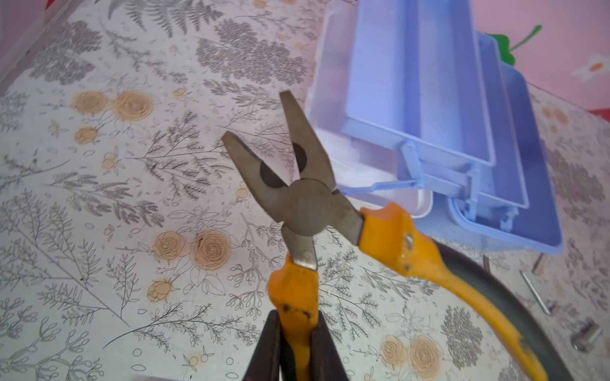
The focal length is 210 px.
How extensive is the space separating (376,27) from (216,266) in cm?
27.6

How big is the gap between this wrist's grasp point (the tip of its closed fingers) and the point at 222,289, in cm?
14.5

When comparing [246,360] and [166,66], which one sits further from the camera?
[166,66]

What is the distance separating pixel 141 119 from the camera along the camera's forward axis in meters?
0.245

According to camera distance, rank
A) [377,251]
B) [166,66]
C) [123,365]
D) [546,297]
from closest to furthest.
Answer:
[377,251]
[123,365]
[166,66]
[546,297]

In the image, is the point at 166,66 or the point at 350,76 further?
the point at 166,66

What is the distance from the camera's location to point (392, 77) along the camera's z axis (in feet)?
0.639

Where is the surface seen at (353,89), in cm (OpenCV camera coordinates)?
(4.8, -8.7, 17.9)

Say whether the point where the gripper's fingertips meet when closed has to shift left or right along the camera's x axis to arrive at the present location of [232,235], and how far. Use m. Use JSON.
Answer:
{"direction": "left", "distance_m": 0.069}

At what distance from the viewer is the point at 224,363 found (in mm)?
197

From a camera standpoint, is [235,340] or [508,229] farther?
[508,229]

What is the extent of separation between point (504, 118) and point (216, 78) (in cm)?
35.7

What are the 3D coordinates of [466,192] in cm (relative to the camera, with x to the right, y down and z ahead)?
(15.5, -0.6, 19.4)

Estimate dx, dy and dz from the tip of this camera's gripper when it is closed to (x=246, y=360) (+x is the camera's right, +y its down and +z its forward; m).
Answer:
(-0.046, 0.091, 0.108)

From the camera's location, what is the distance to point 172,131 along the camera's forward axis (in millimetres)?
250

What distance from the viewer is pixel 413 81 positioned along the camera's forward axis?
0.627 feet

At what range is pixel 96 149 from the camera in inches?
8.87

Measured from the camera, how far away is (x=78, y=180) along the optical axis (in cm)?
21.3

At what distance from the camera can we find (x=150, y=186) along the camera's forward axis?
22.7 cm

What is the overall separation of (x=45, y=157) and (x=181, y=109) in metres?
0.135

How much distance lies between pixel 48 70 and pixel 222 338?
333 mm

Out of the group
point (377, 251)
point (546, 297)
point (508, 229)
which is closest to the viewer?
point (377, 251)

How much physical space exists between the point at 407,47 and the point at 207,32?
26.6 centimetres

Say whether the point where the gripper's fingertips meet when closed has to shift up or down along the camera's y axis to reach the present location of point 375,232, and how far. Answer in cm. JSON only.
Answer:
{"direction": "up", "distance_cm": 4.0}

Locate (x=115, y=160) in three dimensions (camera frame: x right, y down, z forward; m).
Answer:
(-0.192, -0.039, 0.226)

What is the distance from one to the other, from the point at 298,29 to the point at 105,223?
0.365 metres

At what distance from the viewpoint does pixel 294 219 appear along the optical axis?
0.257 feet
